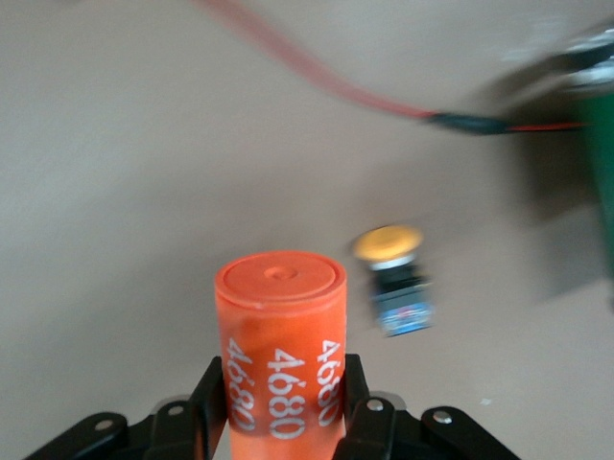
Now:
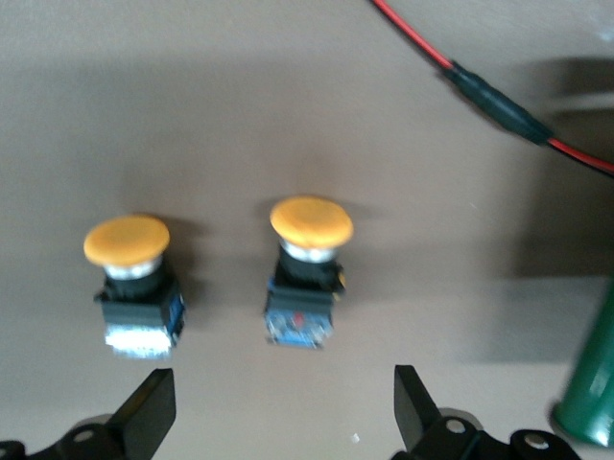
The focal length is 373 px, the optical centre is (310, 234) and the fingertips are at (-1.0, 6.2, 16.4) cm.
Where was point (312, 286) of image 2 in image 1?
[404, 284]
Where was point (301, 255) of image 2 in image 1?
[391, 265]
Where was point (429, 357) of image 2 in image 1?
[512, 308]
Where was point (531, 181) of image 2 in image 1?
[514, 155]
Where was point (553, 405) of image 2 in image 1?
[612, 299]
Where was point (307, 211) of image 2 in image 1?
[380, 237]
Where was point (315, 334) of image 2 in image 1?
[419, 318]
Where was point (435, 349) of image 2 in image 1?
[512, 300]
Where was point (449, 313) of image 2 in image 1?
[510, 269]
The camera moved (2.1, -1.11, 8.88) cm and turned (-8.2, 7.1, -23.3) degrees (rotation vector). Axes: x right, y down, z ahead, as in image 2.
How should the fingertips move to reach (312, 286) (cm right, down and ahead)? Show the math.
In image 1: (404, 284)
Lens distortion: small
Without the rotation = (404, 284) rotated by (8.2, -7.1, 23.3) degrees = (340, 254)
Parallax in y = 254 - 286 = -32 px
Pixels from centre = 254 - 234 = 20 px
Depth = (focal length * move down - pixels from centre * move ahead) / parallax = (373 * (-1.11) - 20 * 8.88) / (-32) = (-414.03 - 177.6) / (-32) = -591.63 / (-32) = 18.5 cm
Right of the camera = (x - centre x) * depth / focal length = (312 - 310) * 18.5 / 373 = 0.1 cm
Down from the camera = (y - centre y) * depth / focal length = (286 - 234) * 18.5 / 373 = 2.6 cm
Offset = (right, down, depth) - fingertips = (0.1, 2.6, 18.5) - (-1.0, 6.2, 16.4) = (1.1, -3.6, 2.1) cm
If I closed now, would that point be between the fingertips? no
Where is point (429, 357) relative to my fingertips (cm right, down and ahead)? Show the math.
In image 1: (512, 308)
Lens distortion: small
Without the rotation = (512, 308) rotated by (8.2, -7.1, 23.3) degrees = (421, 311)
Parallax in y = 311 - 357 = -46 px
Pixels from centre = 311 - 234 = 77 px
Depth = (focal length * move down - pixels from centre * move ahead) / parallax = (373 * (-1.11) - 77 * 8.88) / (-46) = (-414.03 - 683.76) / (-46) = -1097.79 / (-46) = 23.9 cm
Right of the camera = (x - centre x) * depth / focal length = (429 - 310) * 23.9 / 373 = 7.6 cm
Down from the camera = (y - centre y) * depth / focal length = (357 - 234) * 23.9 / 373 = 7.9 cm
Offset = (right, down, depth) - fingertips = (7.6, 7.9, 23.9) - (-1.0, 6.2, 16.4) = (8.6, 1.7, 7.5) cm
If I closed now, would that point be between the fingertips? no
